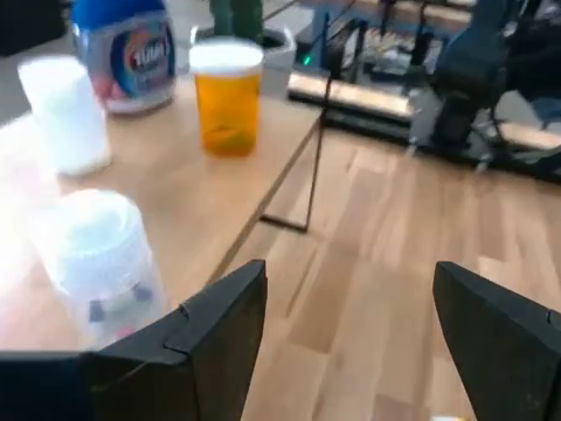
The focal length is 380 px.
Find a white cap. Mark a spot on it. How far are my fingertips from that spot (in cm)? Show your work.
Where the fingertips would meet: pixel (358, 279), depth ≈ 11.0 cm
White cap: pixel (223, 56), depth ≈ 23.6 cm
Forward = object depth - fingertip depth = 23.6 - 11.0 = 12.6 cm
Right of the fingertips ≈ -7.3 cm
Down from the fingertips ≈ -11.7 cm
Total distance = √(forward² + right² + down²) = √(12.6² + (-7.3)² + (-11.7)²) = 18.7 cm
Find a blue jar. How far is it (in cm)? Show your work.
Location: (119, 27)
Edges: (80, 56), (174, 56)
Size in the image = 174 - 80 = 94 px
True size ≈ 6.7 cm
Depth = focal length · true size / size in the image = 380 · 6.7 / 94 = 27.1 cm
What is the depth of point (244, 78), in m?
0.235
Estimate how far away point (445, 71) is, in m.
0.509
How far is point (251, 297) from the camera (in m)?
0.088
